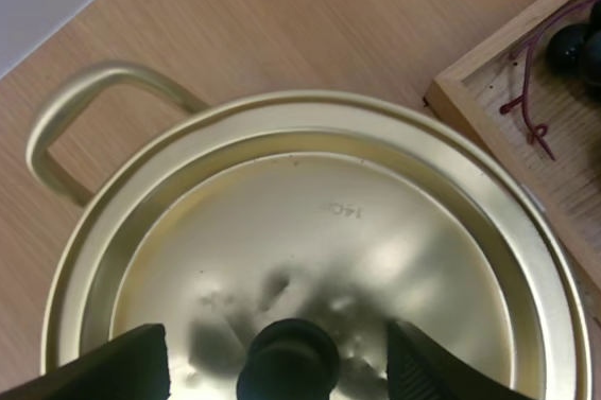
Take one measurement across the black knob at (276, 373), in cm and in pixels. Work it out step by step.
Physical size ≈ 2.3 cm
Edge pixels: (245, 363), (330, 393)
Size in pixels = √((330 - 245)² + (393 - 363)²) = 90 px
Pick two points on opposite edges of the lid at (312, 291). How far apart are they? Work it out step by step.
Physical size ≈ 16.5 cm
Edge pixels: (52, 291), (576, 291)
Size in pixels = 576 - 52 = 524 px
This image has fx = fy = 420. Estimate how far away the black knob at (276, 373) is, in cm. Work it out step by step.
Distance from the camera = focal length × physical size / size in pixels = 420 × 2.3 / 90 = 10.7 cm
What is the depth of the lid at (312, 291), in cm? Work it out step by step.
Distance from the camera = focal length × physical size / size in pixels = 420 × 16.5 / 524 = 13.2 cm
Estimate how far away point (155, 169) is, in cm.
13.4
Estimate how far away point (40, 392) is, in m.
0.072
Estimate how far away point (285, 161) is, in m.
0.136
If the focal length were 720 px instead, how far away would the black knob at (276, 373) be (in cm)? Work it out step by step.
Distance from the camera = focal length × physical size / size in pixels = 720 × 2.3 / 90 = 18.4 cm
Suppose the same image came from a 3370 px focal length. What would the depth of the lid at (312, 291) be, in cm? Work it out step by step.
Distance from the camera = focal length × physical size / size in pixels = 3370 × 16.5 / 524 = 106.1 cm
